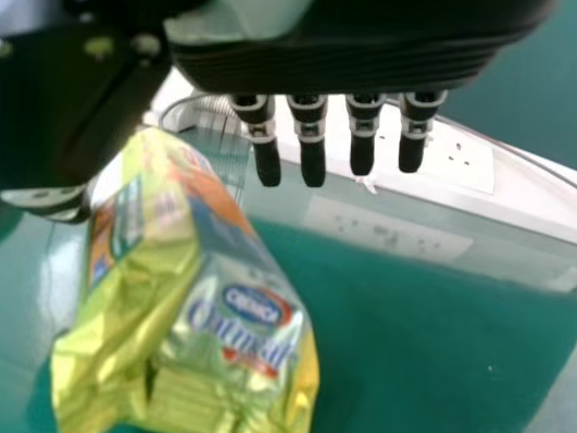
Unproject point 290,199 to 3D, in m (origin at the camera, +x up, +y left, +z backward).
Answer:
(0.013, -0.001, -0.318)

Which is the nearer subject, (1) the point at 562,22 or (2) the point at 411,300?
(2) the point at 411,300

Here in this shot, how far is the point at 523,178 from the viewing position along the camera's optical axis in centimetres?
51.6

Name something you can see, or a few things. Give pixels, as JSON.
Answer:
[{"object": "packet", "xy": [218, 321]}]

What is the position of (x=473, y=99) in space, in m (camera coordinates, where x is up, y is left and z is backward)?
(0.168, -0.263, -0.533)

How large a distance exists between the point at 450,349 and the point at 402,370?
3.3 cm

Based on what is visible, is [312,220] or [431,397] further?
[312,220]

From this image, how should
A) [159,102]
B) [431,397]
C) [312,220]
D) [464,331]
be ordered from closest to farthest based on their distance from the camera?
1. [431,397]
2. [464,331]
3. [312,220]
4. [159,102]

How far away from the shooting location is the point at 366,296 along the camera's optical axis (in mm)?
195

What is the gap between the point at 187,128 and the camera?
0.502 metres

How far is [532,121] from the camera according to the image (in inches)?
21.02

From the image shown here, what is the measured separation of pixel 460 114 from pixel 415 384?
19.62 inches

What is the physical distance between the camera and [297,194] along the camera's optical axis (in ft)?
1.125

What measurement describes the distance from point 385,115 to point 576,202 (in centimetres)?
32.3

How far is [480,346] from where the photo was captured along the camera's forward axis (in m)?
0.171

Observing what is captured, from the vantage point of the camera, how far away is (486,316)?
0.657ft

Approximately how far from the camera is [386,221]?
33.4 centimetres

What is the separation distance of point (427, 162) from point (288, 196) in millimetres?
247
